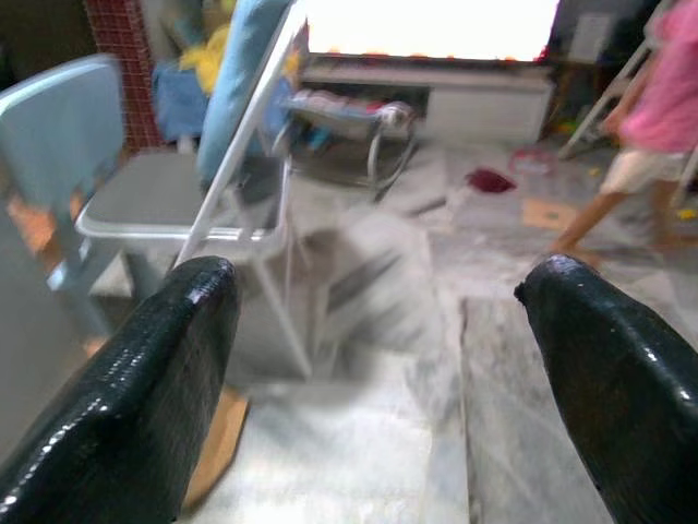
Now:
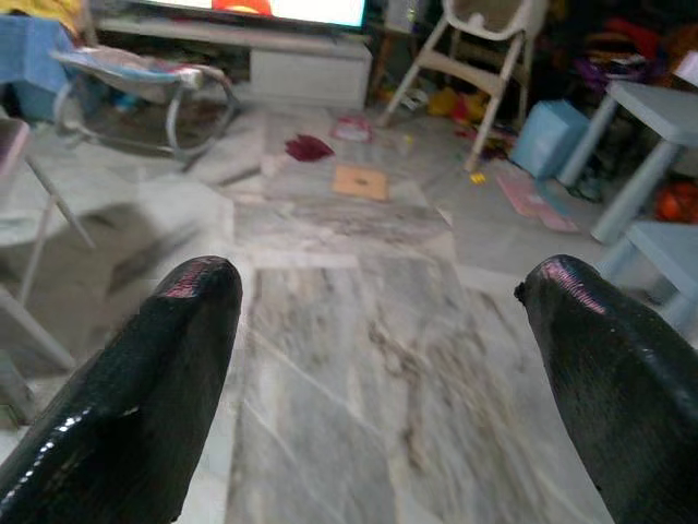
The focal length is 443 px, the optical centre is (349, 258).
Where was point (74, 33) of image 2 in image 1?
[291, 84]
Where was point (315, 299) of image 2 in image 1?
[525, 332]
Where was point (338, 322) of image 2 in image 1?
hidden
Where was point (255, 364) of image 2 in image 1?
[476, 393]
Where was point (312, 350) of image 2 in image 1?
[532, 385]
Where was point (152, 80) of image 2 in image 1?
[360, 121]
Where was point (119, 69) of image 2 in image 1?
[335, 113]
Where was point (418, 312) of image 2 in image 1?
hidden
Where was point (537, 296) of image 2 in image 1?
on the gripper
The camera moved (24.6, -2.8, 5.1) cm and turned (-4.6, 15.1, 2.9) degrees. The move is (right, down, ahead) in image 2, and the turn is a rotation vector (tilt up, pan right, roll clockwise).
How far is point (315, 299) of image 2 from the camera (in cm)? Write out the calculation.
Same point in image 1: (525, 332)
Lens distortion: small
Corrected for the turn = (525, 332) rotated by (4.6, -15.1, -2.9) degrees = (401, 287)
Parallax in x = 401 - 315 = 86 px
Pixels from centre = 401 - 349 = 52 px
Depth = (focal length × move right - pixels from centre × move ahead) / parallax = (443 × 24.6 - 52 × 5.1) / 86 = (10897.8 - 265.2) / 86 = 10632.6 / 86 = 123.6 cm
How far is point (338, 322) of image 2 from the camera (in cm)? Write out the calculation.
Same point in image 1: hidden, so can't triangulate
Estimated depth ≈ 116.9 cm
